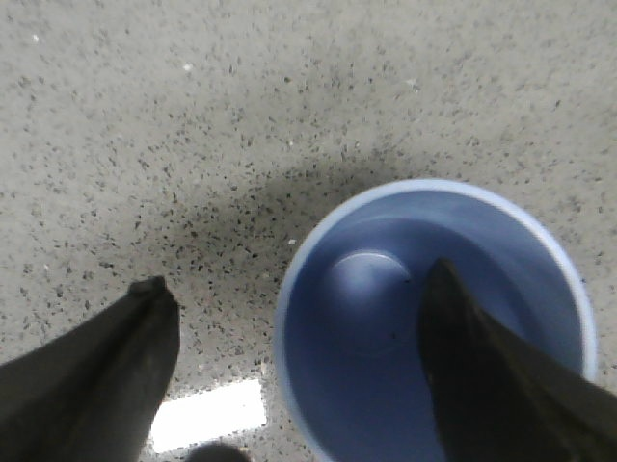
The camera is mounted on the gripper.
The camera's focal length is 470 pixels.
### how far away is the cup at column 387, row 319 from the camera in this shot
A. 1.41 m
B. 0.41 m
C. 0.22 m
D. 0.76 m
C

### how far away is the surface at column 308, row 166 from the camera in this shot
A. 0.07 m
B. 0.04 m
C. 0.12 m
D. 0.23 m
D

### how far away is the surface at column 59, row 74 from the camera in this shot
A. 0.14 m
B. 0.08 m
C. 0.23 m
D. 0.05 m
C

### how far away is the surface at column 434, row 400 from the camera in this shot
A. 0.05 m
B. 0.02 m
C. 0.01 m
D. 0.11 m
D

### how far away is the surface at column 315, row 17 from the camera in this shot
A. 0.83 m
B. 0.24 m
C. 0.45 m
B

### how far away is the surface at column 307, row 36 from the camera in this shot
A. 0.14 m
B. 0.24 m
B

### How far away from the viewer does the surface at column 377, row 351 sit?
A. 0.42 m
B. 0.22 m
C. 0.82 m
D. 1.60 m
B

### Estimate the distance from the camera to the surface at column 274, row 434.
A. 0.11 m
B. 0.21 m
B

